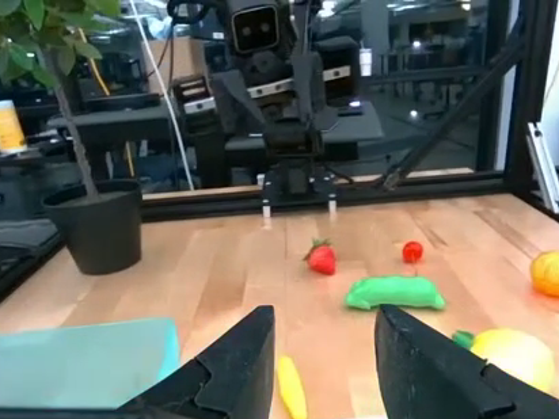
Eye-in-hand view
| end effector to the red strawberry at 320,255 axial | 385 mm |
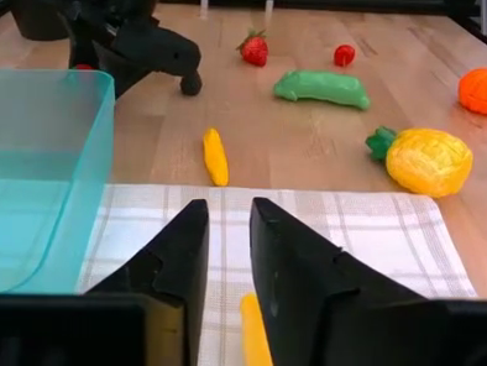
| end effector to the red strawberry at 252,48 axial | 392 mm |
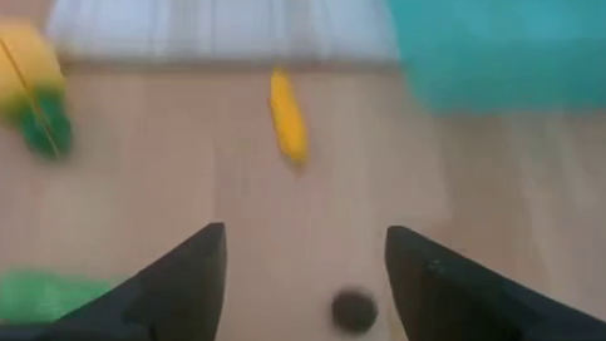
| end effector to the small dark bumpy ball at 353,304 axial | 83 mm |
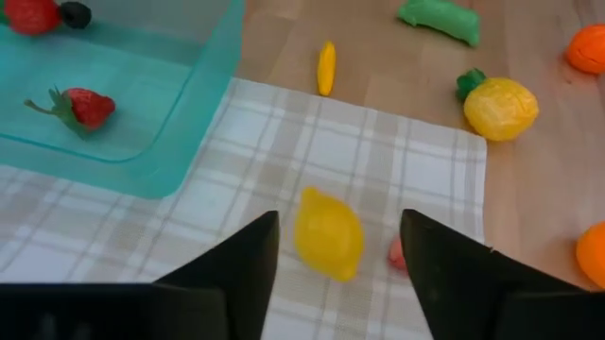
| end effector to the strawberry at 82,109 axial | 122 mm |
